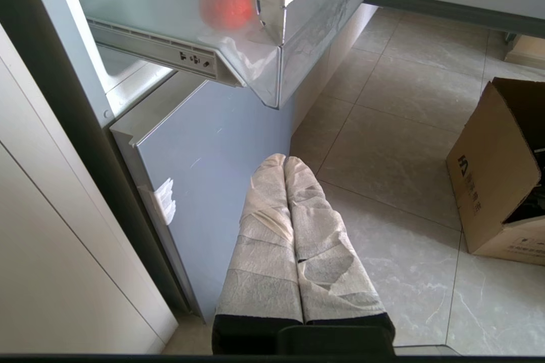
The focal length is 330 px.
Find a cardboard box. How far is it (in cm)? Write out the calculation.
Position in the image: (491, 176)
Edge pixels: (511, 79), (511, 259)
Size in the image = 259 - 79 = 180 px
True size ≈ 66.4 cm
Depth = focal length * true size / size in the image = 330 * 66.4 / 180 = 121.7 cm
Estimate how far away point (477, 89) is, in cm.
188.3
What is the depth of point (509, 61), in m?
2.078
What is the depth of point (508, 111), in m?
1.093
